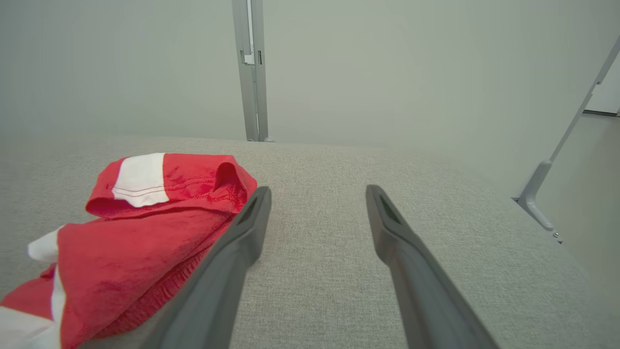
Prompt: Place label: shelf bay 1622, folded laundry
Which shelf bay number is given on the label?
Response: Bay 1622

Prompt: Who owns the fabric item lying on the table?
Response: I can't tell who owns it from the photo.

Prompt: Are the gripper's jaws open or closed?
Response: The gripper is open, with a clear gap between its two fingers.

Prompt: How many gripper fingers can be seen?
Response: Two fingers

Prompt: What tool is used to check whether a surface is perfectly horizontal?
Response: A spirit level

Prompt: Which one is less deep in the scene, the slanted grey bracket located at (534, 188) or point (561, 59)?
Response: point (561, 59)

